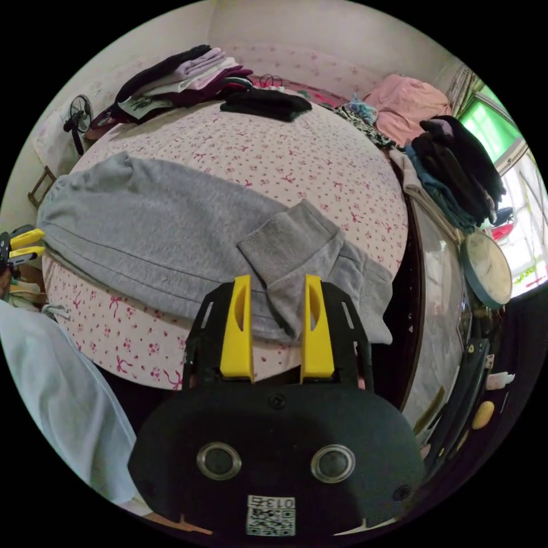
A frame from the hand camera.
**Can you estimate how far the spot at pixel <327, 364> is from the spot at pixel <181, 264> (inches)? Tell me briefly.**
Roughly 9.6 inches in a straight line.

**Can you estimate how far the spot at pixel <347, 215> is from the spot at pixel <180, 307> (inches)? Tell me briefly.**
Roughly 14.9 inches in a straight line.

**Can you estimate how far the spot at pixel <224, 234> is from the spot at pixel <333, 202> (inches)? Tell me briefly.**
Roughly 10.2 inches in a straight line.

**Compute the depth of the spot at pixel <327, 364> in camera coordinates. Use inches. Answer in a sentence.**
The depth is 2.4 inches.

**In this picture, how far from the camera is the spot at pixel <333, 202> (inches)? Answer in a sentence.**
It's 13.2 inches away.

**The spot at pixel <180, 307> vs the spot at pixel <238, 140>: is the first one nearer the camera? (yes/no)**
yes

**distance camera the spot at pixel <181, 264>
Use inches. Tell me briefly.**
Roughly 8.9 inches from the viewpoint.

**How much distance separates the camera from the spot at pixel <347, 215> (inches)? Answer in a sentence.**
It's roughly 13.1 inches from the lens.

